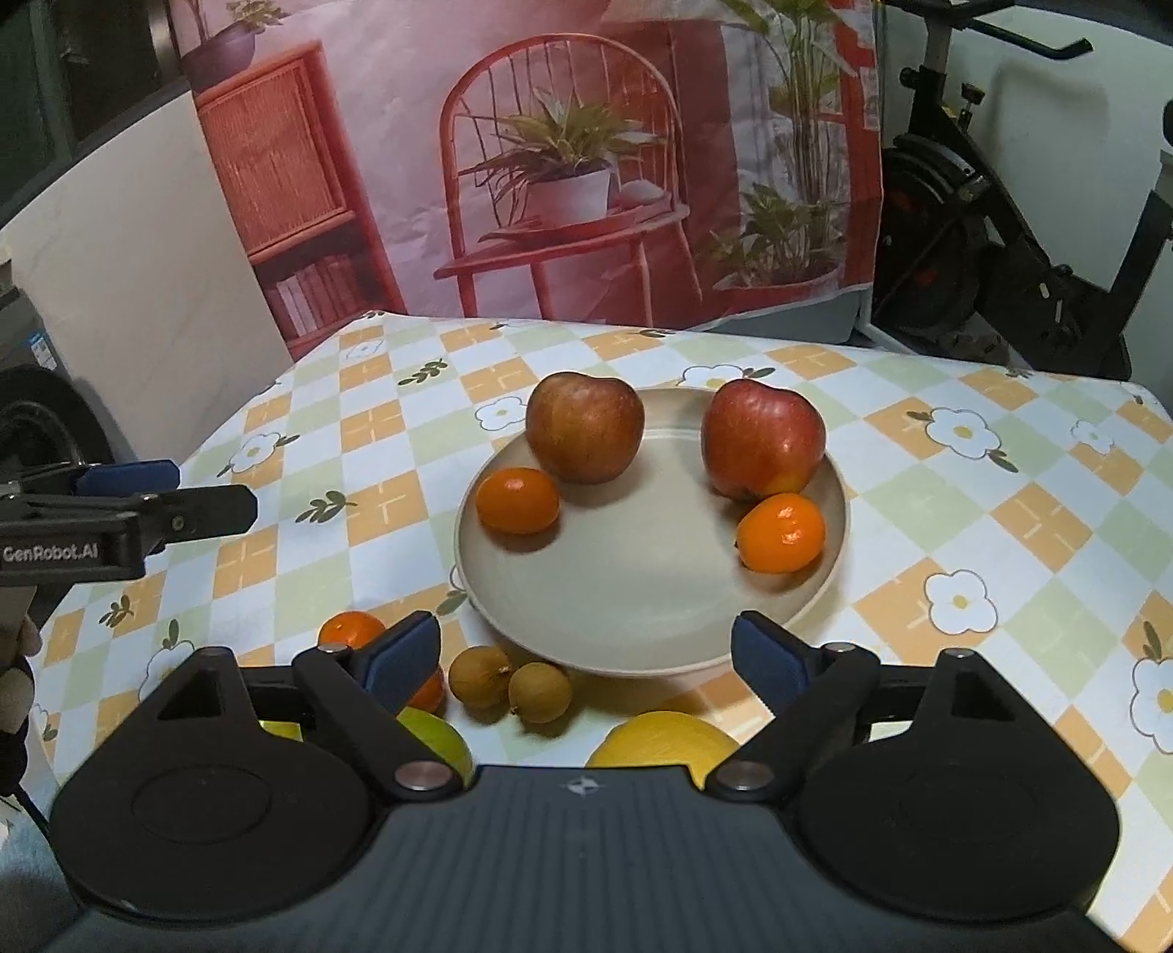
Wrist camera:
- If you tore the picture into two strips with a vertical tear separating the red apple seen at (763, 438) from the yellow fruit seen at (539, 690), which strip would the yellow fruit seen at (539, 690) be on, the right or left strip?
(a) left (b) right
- (a)
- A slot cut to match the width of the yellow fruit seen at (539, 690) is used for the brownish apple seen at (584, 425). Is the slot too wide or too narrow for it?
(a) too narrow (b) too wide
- (a)
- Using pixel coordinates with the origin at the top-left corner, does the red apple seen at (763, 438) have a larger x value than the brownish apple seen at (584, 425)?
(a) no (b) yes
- (b)
